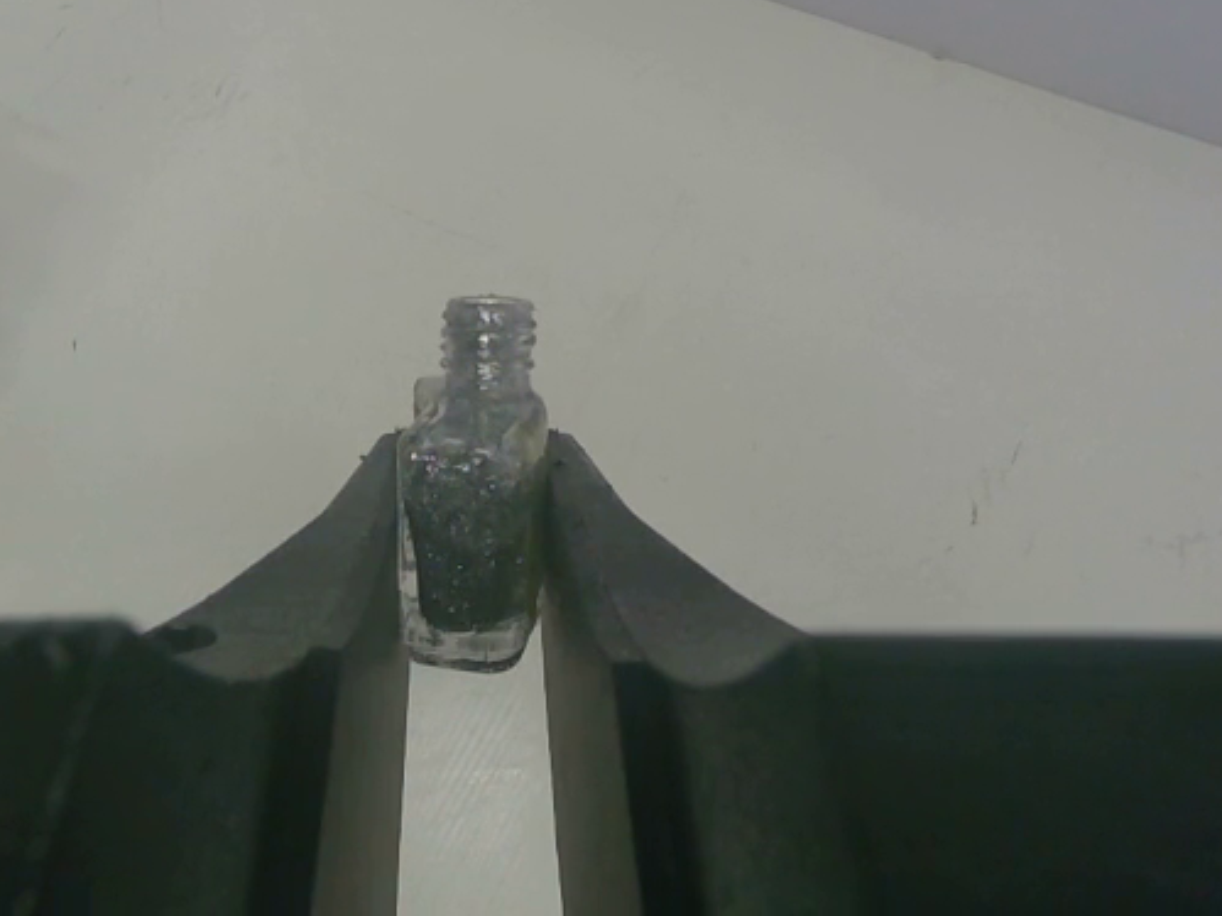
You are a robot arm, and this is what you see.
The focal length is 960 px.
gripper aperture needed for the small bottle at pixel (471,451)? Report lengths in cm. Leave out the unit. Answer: 1.8
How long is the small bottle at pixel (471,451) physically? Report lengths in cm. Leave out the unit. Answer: 4.6
